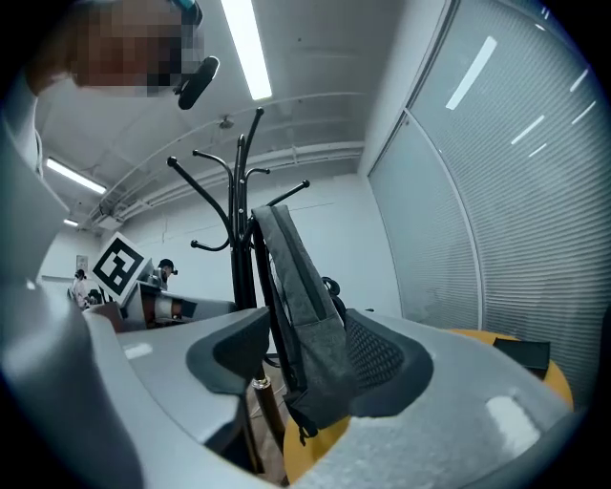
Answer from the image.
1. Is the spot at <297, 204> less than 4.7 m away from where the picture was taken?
Yes
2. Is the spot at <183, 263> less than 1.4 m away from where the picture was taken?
No
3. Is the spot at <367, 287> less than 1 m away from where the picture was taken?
No
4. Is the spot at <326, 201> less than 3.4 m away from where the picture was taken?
Yes
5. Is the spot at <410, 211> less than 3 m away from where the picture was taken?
Yes
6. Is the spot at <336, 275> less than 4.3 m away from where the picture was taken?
Yes
